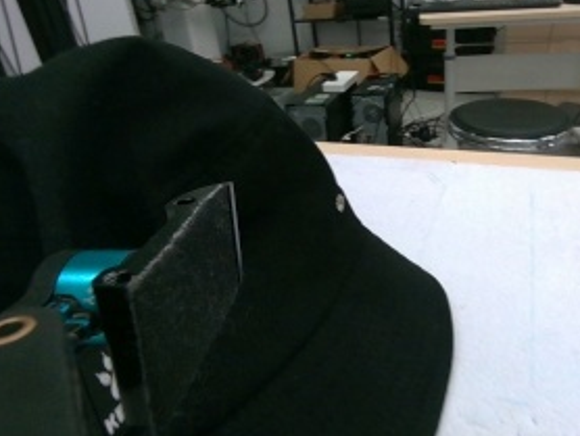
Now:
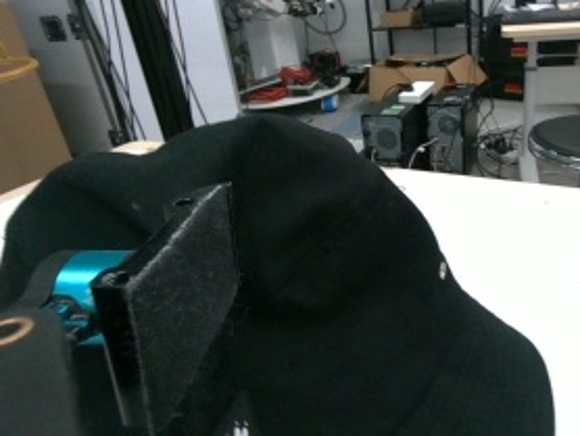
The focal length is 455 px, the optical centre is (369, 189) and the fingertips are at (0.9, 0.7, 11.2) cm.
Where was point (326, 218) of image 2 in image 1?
[212, 142]
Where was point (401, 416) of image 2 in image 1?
[299, 340]
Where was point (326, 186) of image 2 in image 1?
[212, 111]
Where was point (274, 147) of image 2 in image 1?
[152, 67]
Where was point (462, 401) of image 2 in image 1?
[361, 325]
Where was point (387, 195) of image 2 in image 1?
[275, 119]
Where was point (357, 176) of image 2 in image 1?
[243, 100]
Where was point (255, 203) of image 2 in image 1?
[134, 126]
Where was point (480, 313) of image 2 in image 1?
[382, 248]
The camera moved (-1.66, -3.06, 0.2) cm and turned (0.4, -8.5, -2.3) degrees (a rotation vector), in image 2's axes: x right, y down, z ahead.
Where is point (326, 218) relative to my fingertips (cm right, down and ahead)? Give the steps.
In image 1: (212, 142)
Lens distortion: small
Without the rotation = (212, 142) rotated by (-0.4, 8.5, 2.3) degrees = (286, 142)
Disparity in y = 142 − 218 = -76 px
Pixels from centre = 142 − 189 = -47 px
Depth = (focal length × move down − pixels from centre × move ahead) ÷ disparity = (455 × (-3.06) − (-47) × 0.2) ÷ (-76) = (-1392.3 − (-9.4)) ÷ (-76) = -1382.9 ÷ (-76) = 18.2 cm
Right of the camera = (x − centre x) × depth ÷ focal length = (326 − 369) × 18.2 ÷ 455 = -1.7 cm
Down from the camera = (y − centre y) × depth ÷ focal length = (218 − 189) × 18.2 ÷ 455 = 1.2 cm
From the fingertips = (right, down, depth) − fingertips = (-1.7, 1.2, 18.2) − (0.9, 0.7, 11.2) = (-2.6, 0.5, 7.0) cm
If I closed now, would that point be between the fingertips? no
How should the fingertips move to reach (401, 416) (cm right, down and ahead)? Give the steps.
In image 1: (299, 340)
Lens distortion: small
Without the rotation = (299, 340) rotated by (-0.4, 8.5, 2.3) degrees = (361, 340)
Disparity in y = 340 − 416 = -76 px
Pixels from centre = 340 − 189 = 151 px
Depth = (focal length × move down − pixels from centre × move ahead) ÷ disparity = (455 × (-3.06) − 151 × 0.2) ÷ (-76) = (-1392.3 − 30.2) ÷ (-76) = -1422.5 ÷ (-76) = 18.7 cm
Right of the camera = (x − centre x) × depth ÷ focal length = (401 − 369) × 18.7 ÷ 455 = 1.3 cm
Down from the camera = (y − centre y) × depth ÷ focal length = (416 − 189) × 18.7 ÷ 455 = 9.3 cm
From the fingertips = (right, down, depth) − fingertips = (1.3, 9.3, 18.7) − (0.9, 0.7, 11.2) = (0.4, 8.6, 7.5) cm
If I closed now, would that point be between the fingertips? no
